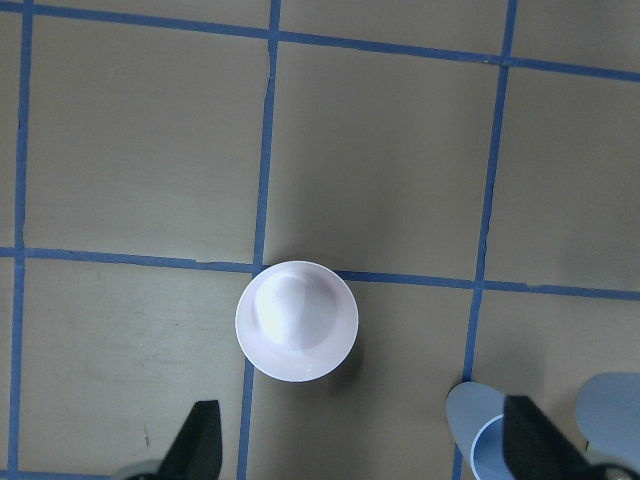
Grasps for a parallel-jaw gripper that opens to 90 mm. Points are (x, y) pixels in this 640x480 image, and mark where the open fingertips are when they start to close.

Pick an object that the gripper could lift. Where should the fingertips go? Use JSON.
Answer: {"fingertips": [[312, 328], [373, 331]]}

